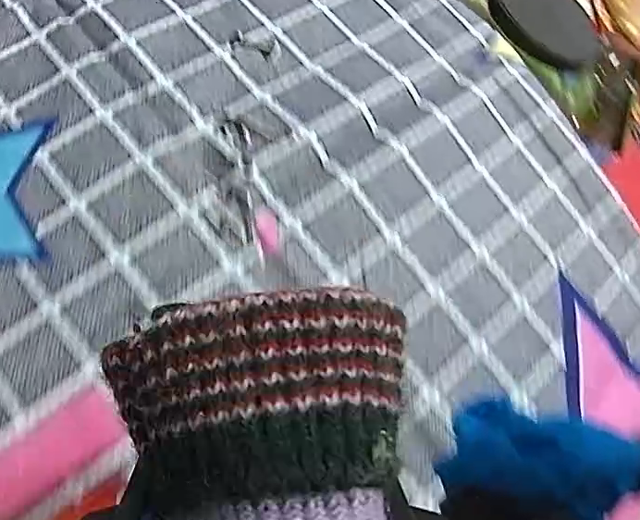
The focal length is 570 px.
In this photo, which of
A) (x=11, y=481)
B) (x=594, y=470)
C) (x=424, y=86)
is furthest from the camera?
(x=424, y=86)

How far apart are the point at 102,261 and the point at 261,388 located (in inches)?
8.37

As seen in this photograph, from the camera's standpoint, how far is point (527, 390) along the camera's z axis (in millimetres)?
309

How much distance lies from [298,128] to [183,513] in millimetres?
272

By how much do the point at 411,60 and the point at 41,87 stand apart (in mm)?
238

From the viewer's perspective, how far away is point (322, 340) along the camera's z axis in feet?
0.28

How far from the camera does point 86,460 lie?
0.20m

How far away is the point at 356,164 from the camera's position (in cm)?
32.7

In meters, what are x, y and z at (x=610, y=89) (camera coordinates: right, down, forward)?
(0.349, -0.210, 0.596)

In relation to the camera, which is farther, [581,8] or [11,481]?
[581,8]

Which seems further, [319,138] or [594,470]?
[319,138]

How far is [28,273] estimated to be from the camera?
257 mm

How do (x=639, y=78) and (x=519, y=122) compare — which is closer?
(x=519, y=122)

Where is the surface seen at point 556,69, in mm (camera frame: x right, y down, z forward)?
(194, -158, 419)

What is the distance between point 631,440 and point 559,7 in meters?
0.41

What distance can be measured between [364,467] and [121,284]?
21.3 centimetres

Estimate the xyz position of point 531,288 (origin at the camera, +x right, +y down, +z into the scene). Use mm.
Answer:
(131, 15, 334)

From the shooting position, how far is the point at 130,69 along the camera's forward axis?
311 millimetres

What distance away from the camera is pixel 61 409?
0.20 metres

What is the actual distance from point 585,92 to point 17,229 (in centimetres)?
45.7

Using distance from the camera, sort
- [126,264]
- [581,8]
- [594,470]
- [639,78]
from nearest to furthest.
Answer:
[594,470] → [126,264] → [581,8] → [639,78]

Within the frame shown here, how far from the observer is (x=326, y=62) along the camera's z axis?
0.35 m

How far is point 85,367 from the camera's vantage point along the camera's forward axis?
24.9 cm
